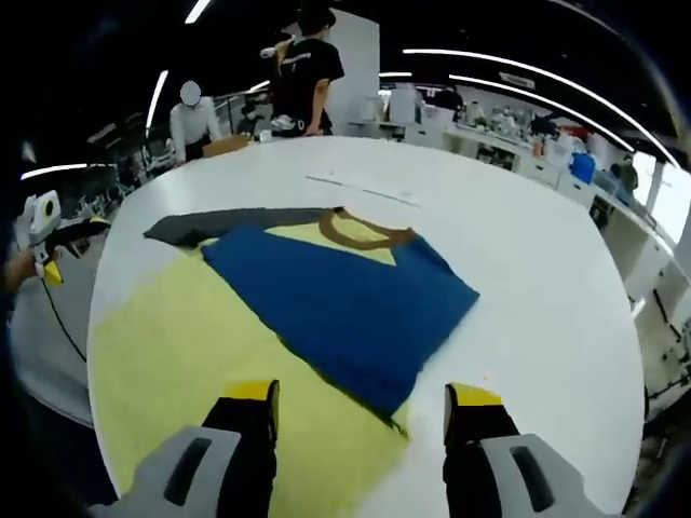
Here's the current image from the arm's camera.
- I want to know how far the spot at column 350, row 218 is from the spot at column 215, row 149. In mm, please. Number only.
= 1393
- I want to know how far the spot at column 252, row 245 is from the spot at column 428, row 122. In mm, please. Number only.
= 2386
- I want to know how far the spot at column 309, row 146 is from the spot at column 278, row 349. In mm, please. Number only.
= 948
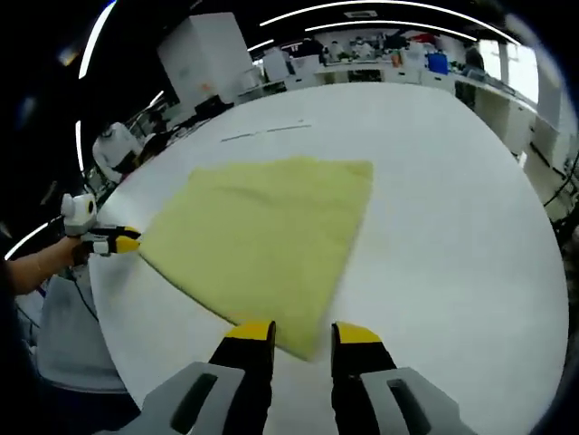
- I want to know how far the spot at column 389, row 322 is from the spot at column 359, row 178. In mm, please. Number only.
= 165
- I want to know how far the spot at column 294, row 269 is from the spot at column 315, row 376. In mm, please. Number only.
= 90
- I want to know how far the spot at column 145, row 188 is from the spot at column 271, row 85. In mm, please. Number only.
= 2562
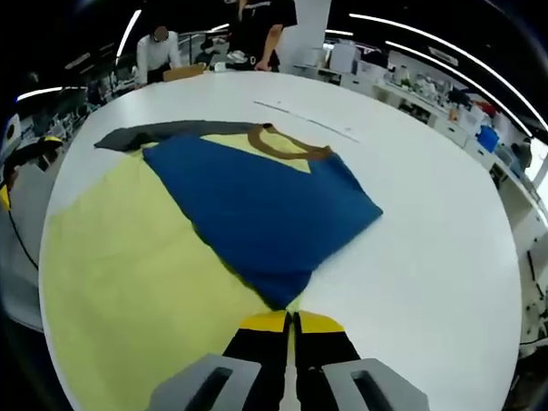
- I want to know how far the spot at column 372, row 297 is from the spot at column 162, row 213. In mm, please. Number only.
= 209
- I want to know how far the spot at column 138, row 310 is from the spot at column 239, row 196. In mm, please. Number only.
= 142
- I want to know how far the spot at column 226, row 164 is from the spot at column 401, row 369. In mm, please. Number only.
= 274
